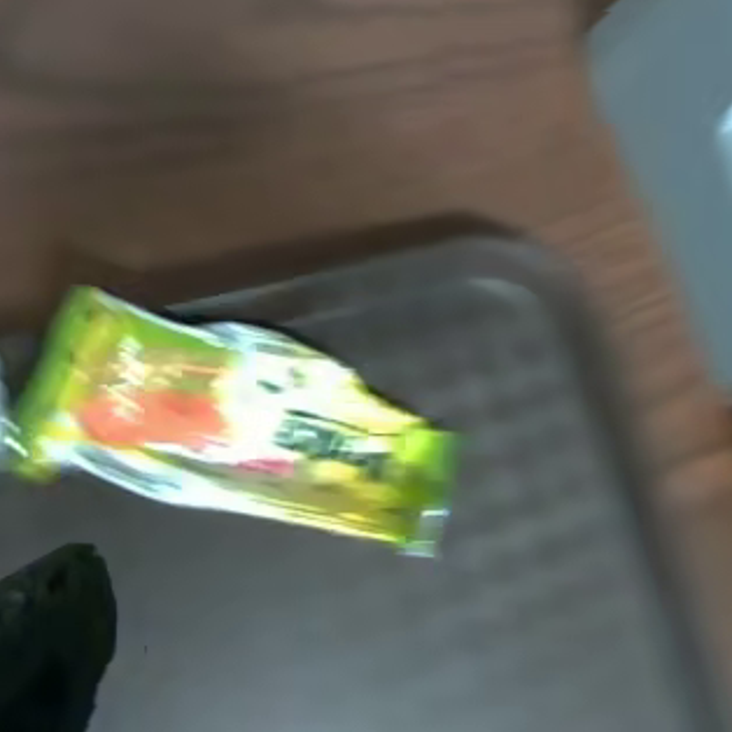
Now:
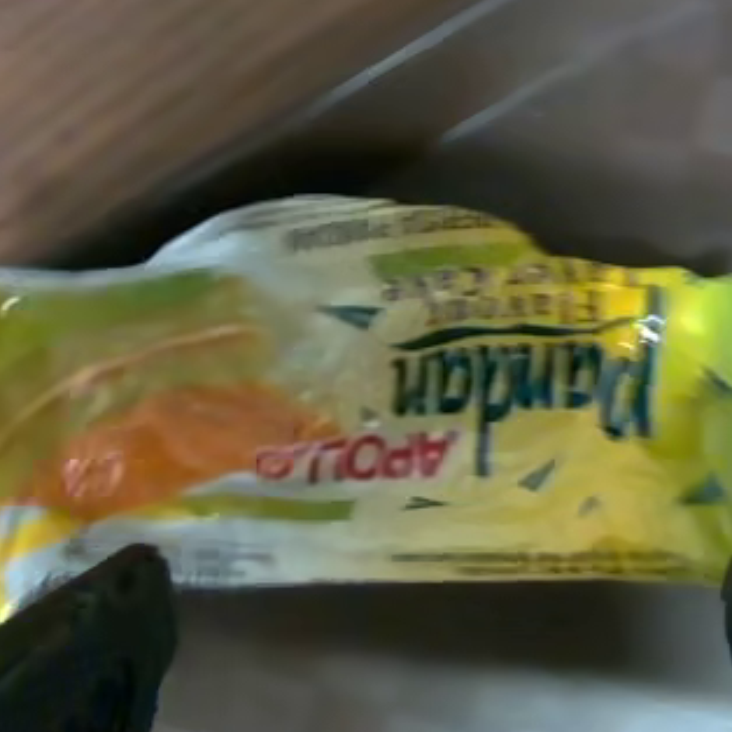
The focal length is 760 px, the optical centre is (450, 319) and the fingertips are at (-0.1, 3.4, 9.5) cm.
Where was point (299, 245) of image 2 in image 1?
[258, 349]
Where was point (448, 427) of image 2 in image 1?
[292, 455]
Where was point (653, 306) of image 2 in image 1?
[404, 433]
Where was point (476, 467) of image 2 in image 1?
[300, 476]
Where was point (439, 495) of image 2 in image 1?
[278, 482]
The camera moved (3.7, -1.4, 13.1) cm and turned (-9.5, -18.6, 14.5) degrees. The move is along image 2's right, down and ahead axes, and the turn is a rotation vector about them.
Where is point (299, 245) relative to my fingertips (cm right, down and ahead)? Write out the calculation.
Same point in image 1: (258, 349)
Lens distortion: small
Without the rotation = (258, 349) rotated by (9.5, 18.6, -14.5) degrees = (504, 239)
Disparity in x = 504 - 299 = 205 px
Pixels from centre = 504 - 450 = 54 px
Depth = (focal length · move right - pixels from centre · move ahead) / disparity = (760 · 3.7 - 54 · 13.1) / 205 = (2812 - 707.4) / 205 = 2104.6 / 205 = 10.3 cm
Right of the camera = (x - centre x) · depth / focal length = (299 - 450) · 10.3 / 760 = -2.0 cm
Down from the camera = (y - centre y) · depth / focal length = (245 - 319) · 10.3 / 760 = -1.0 cm
Offset = (right, down, depth) - fingertips = (-2.0, -1.0, 10.3) - (-0.1, 3.4, 9.5) = (-1.9, -4.4, 0.8) cm
Between the fingers? no
